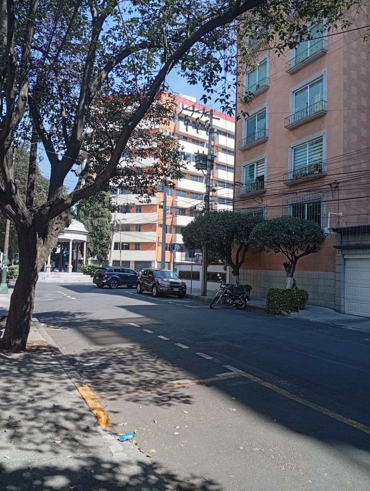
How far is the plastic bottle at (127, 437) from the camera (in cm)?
355.0
